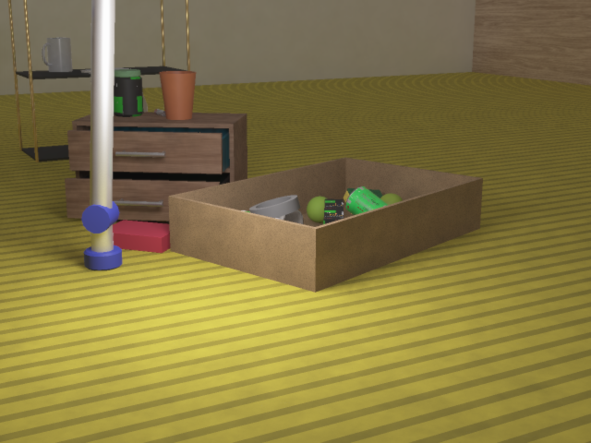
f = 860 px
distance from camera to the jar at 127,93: 216 centimeters.
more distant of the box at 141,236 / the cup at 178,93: The cup.
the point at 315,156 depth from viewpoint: 292 centimeters.
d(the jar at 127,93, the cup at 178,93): 15 centimeters.
